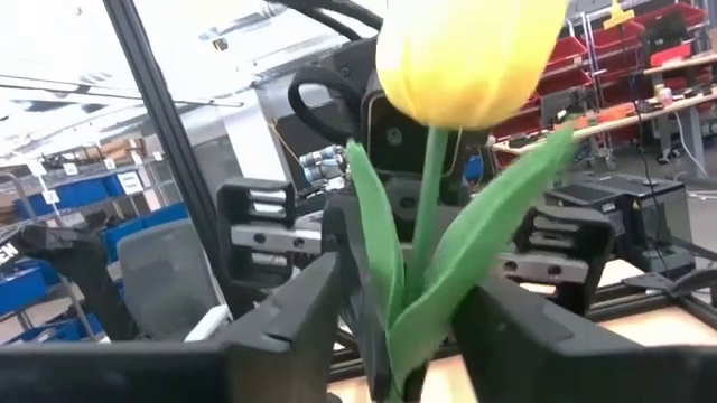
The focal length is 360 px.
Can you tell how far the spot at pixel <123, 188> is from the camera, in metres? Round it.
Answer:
About 3.40 m
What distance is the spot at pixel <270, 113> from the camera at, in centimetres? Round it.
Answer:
About 463 cm
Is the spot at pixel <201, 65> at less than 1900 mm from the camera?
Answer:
No
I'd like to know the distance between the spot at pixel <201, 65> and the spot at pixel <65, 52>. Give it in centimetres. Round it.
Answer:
About 123 cm
